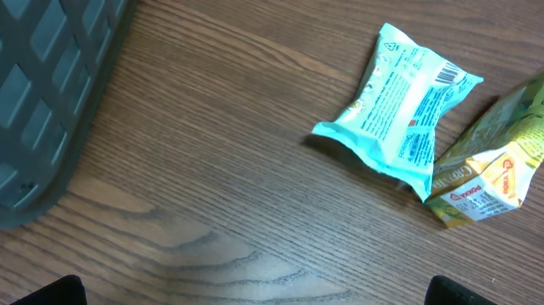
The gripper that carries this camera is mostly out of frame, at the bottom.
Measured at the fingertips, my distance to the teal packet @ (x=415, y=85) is 20.8cm.
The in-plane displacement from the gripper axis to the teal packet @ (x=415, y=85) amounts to 11.9cm to the right and 3.2cm up.
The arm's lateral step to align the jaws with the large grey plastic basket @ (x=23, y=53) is 8.4cm to the left.
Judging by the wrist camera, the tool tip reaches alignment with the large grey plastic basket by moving up.
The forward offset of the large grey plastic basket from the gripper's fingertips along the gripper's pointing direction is 5.7cm.
